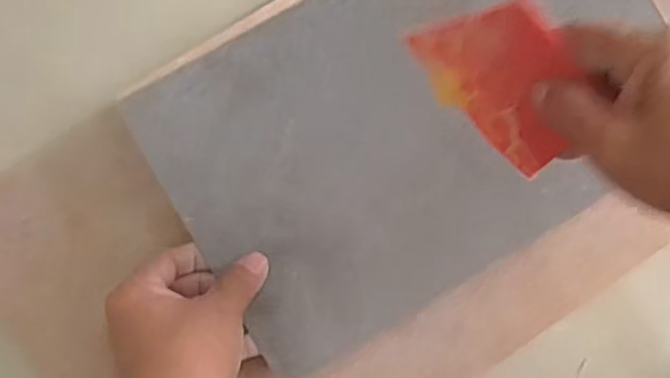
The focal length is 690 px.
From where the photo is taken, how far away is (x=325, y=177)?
44.9 cm

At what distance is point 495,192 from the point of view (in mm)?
451

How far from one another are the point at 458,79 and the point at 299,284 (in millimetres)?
164

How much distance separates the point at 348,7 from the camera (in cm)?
46.3

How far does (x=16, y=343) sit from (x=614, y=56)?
41.5 centimetres

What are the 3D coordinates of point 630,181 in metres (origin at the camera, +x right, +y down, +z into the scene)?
(0.138, -0.003, 0.308)

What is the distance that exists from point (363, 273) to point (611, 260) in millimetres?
175

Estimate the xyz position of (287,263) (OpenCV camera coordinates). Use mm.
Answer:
(-29, 49, 443)

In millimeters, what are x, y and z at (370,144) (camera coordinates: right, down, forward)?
(25, -28, 449)

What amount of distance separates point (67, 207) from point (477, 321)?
0.289m

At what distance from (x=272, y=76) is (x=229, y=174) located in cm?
7.0

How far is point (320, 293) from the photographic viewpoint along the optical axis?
0.442 m

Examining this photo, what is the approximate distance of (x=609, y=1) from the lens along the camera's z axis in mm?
455

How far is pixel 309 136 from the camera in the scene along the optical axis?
45.2 centimetres

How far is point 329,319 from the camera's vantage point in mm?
443

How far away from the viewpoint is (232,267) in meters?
0.431

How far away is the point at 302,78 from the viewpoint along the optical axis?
0.460 m

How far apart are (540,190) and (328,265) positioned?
149 millimetres

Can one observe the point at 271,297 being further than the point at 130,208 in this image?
No
